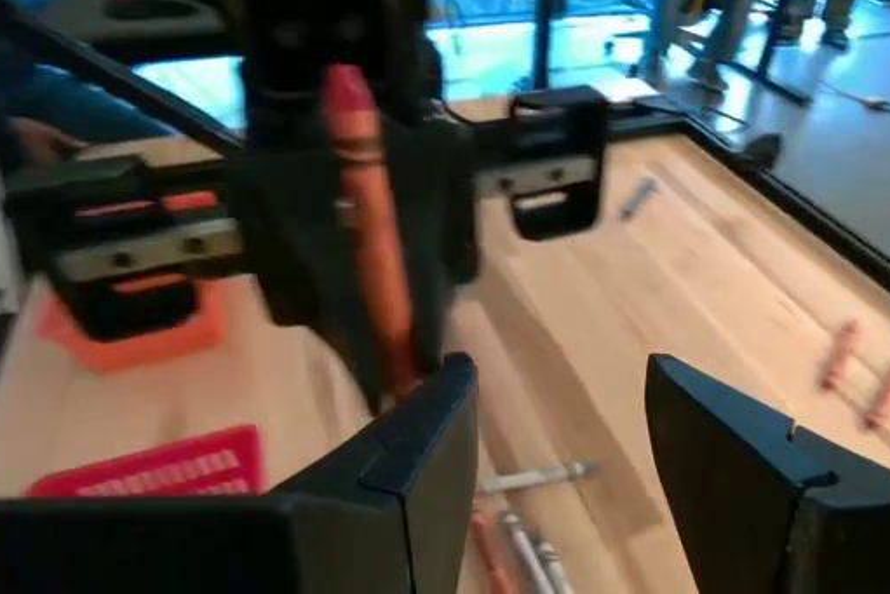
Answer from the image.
> Tell me whether the red basket seen at (x=211, y=464) is left or right of the end effector.
left
> Would the white-grey crayon seen at (x=559, y=472) remain out ahead of the end effector after it moves 0.3 metres forward?
no
> If we only count the gripper's forward direction, how far is the red basket seen at (x=211, y=464) from the fingertips (m)? Number only.
0.167
> Relative to the claw's center line in the wrist camera, how far up or down is the red basket seen at (x=211, y=464) (m)? Number only. Positive means down.
0.156
